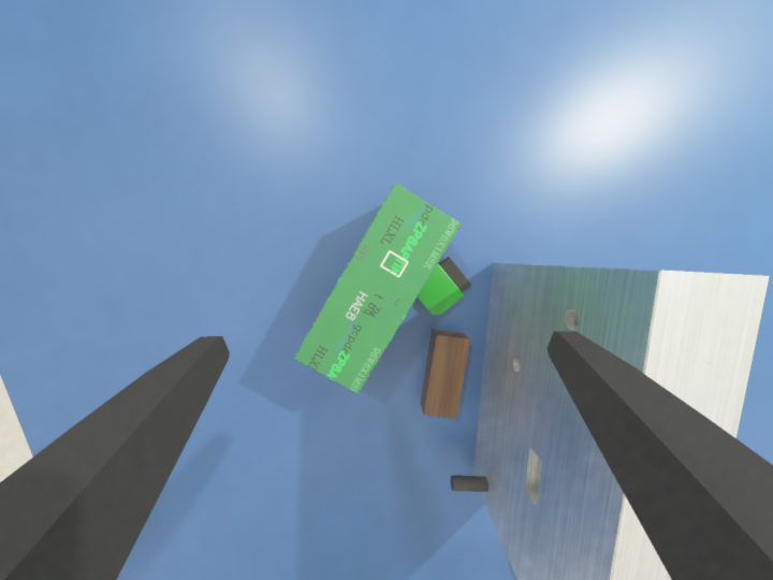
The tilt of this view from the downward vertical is 7 deg.
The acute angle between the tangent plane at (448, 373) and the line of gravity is 90 deg.
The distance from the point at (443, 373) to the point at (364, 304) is 99 mm.
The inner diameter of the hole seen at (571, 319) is 11 mm.
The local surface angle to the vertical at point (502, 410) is 0 deg.
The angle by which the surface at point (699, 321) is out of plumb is 90 deg.
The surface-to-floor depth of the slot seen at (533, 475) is 6 mm.
